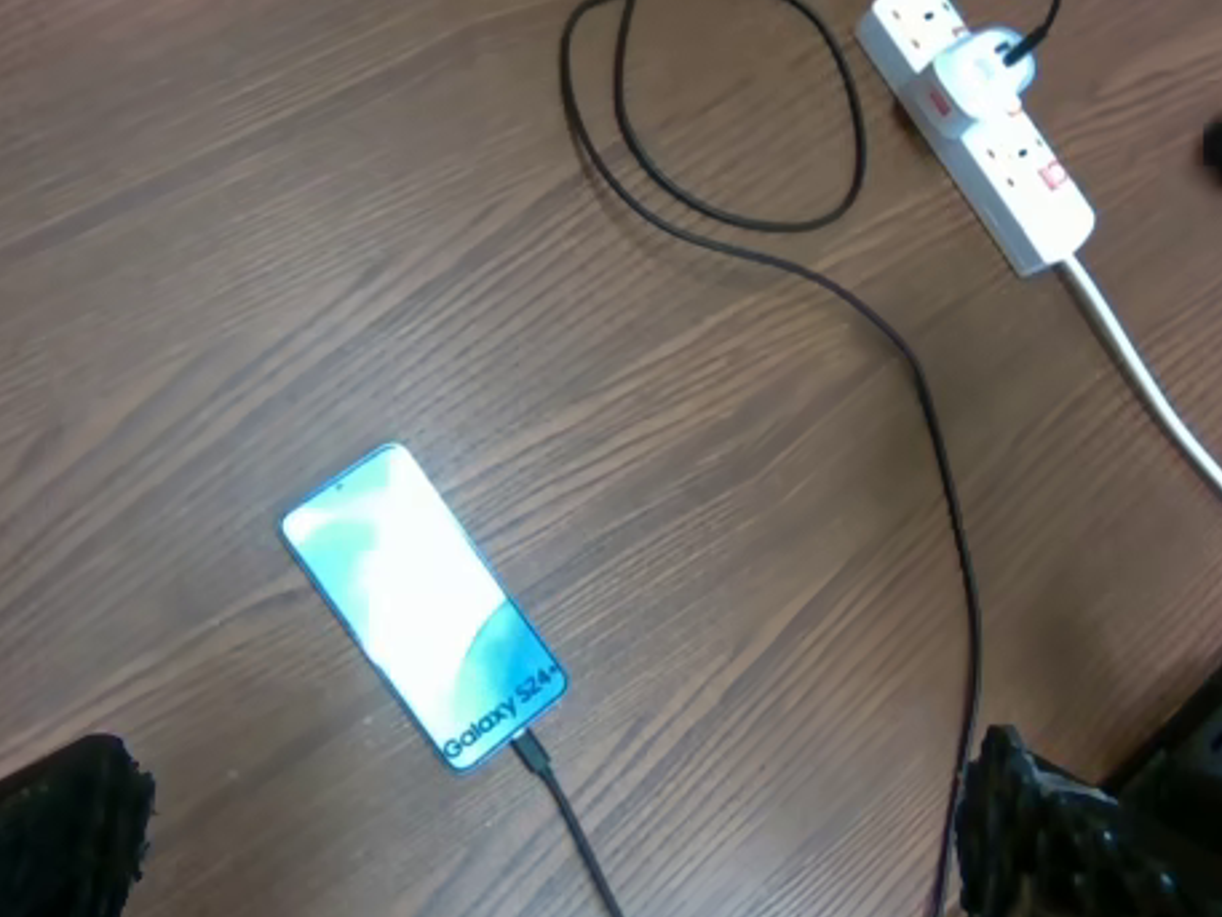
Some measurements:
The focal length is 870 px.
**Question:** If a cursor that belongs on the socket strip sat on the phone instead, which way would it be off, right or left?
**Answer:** left

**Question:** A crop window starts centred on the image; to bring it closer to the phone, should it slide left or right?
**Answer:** left

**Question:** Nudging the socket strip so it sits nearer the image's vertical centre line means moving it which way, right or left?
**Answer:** left

